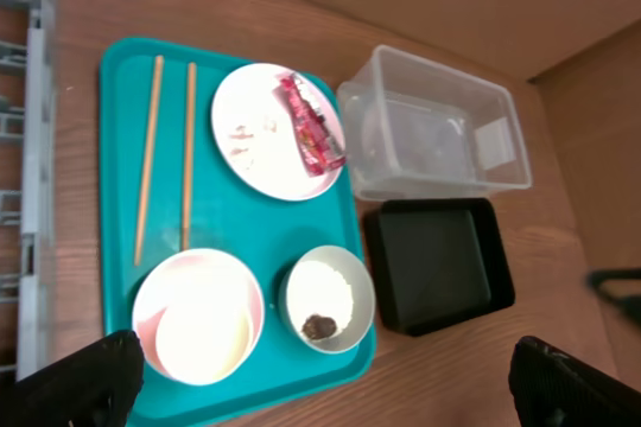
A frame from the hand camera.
Prompt: how far left or right do the fingers have to go to be in line with the tray at (248, 224)
[mm] Positive means right.
Response: -93

Prompt: How far forward along the tool axis does the tray at (248, 224) sit relative to the gripper's fingertips (mm)?
Response: 330

